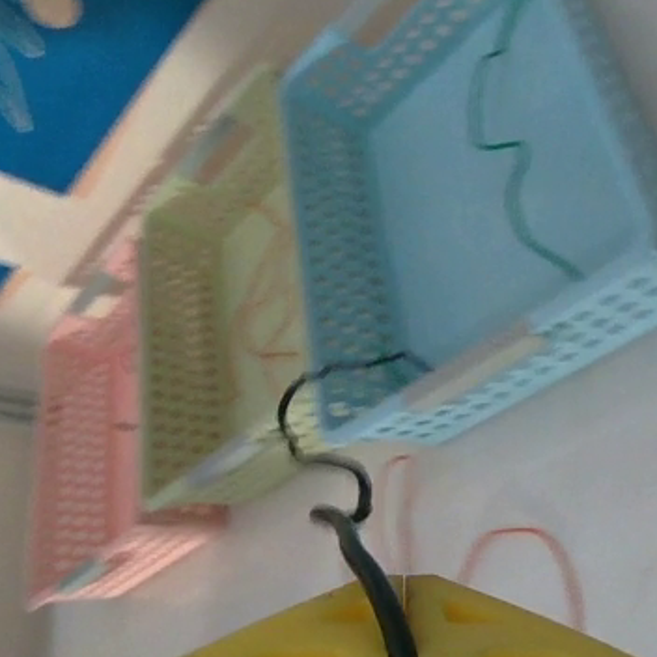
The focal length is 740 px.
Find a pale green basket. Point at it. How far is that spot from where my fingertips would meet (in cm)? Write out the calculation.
Where the fingertips would meet: pixel (410, 611), depth ≈ 9.4 cm
Pale green basket: pixel (209, 394), depth ≈ 61.4 cm
Ahead = object depth - fingertip depth = 61.4 - 9.4 = 52.0 cm
Right of the fingertips ≈ -16.0 cm
Down from the fingertips ≈ 0.5 cm
Distance = √(ahead² + right² + down²) = √(52.0² + (-16.0)² + 0.5²) = 54.4 cm
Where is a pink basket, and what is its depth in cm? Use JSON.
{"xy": [94, 400], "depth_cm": 78.2}
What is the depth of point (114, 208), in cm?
72.9
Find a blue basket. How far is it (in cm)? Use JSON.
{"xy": [422, 265], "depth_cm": 49.1}
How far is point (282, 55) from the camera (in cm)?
61.4
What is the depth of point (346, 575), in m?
0.479
